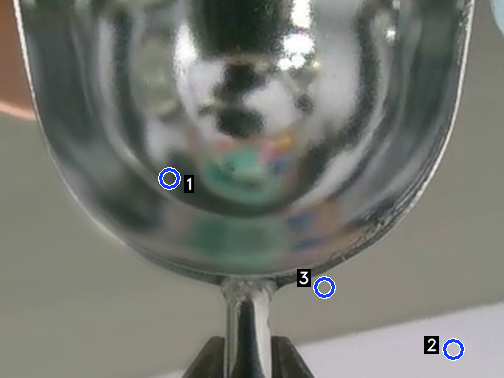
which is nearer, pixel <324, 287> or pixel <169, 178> Pixel <169, 178>.
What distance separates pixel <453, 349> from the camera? 625 millimeters.
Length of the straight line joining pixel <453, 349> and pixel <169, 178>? 586 millimeters.
